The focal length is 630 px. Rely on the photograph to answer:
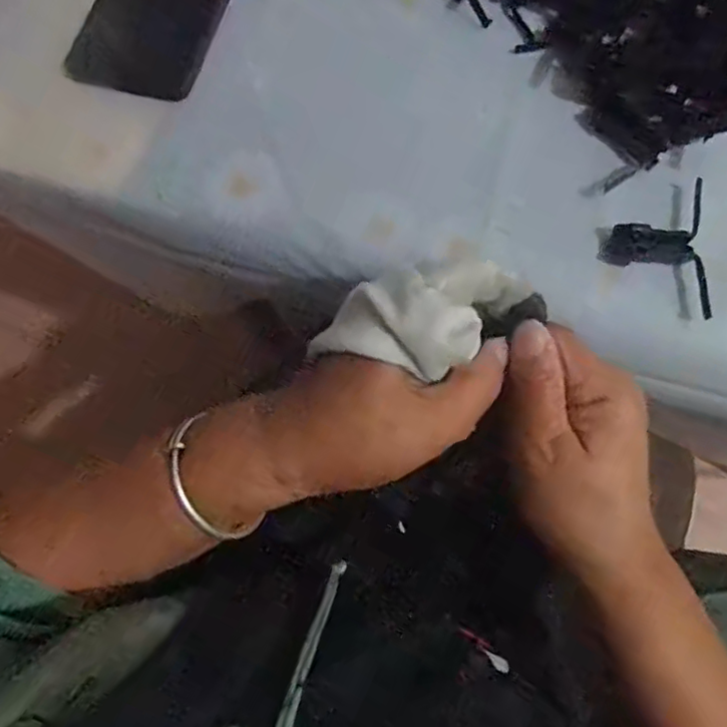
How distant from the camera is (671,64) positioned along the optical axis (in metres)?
0.362

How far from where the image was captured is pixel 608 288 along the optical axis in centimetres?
34.4

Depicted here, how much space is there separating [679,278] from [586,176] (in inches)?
3.19

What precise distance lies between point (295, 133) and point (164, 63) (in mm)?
91

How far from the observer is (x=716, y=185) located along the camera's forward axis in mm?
351

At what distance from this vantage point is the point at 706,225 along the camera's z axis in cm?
34.6

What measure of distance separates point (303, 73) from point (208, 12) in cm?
7.2

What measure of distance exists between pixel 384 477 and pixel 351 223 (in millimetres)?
173

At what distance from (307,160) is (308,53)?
0.246ft

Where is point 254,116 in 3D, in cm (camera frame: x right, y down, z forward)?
(-6.6, -15.2, 37.9)

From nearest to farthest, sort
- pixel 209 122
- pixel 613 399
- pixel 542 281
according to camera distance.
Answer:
pixel 613 399 → pixel 542 281 → pixel 209 122

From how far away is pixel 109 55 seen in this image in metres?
0.379

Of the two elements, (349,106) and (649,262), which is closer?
(649,262)

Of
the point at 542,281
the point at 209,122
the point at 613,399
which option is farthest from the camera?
the point at 209,122

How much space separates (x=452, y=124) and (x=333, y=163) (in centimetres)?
7.8

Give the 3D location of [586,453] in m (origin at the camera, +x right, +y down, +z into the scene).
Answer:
(0.091, 0.035, 0.251)

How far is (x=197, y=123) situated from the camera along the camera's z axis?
37.9 centimetres

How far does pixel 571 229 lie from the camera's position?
0.356 metres

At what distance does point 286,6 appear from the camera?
1.309 ft

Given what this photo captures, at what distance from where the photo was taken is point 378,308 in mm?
241

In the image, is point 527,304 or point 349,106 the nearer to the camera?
point 527,304

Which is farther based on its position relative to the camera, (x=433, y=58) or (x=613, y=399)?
(x=433, y=58)

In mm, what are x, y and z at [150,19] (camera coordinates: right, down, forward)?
(-129, -212, 382)
